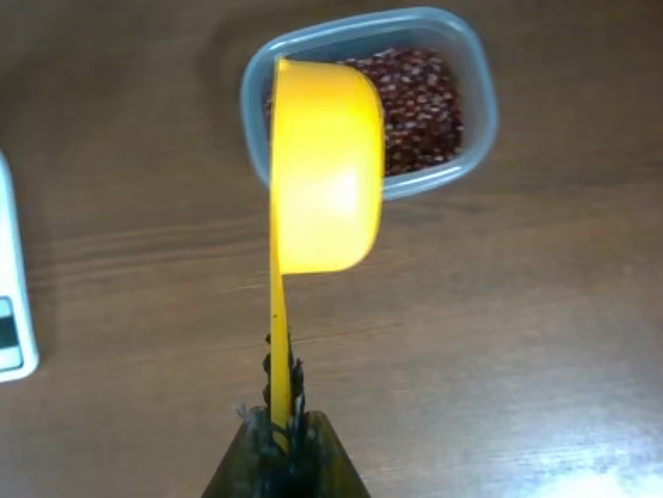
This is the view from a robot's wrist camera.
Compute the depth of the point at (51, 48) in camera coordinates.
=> ~439 millimetres
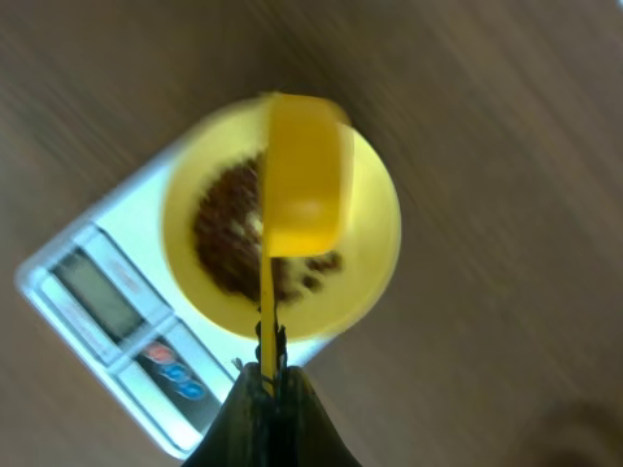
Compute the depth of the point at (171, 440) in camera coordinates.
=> ~254 millimetres
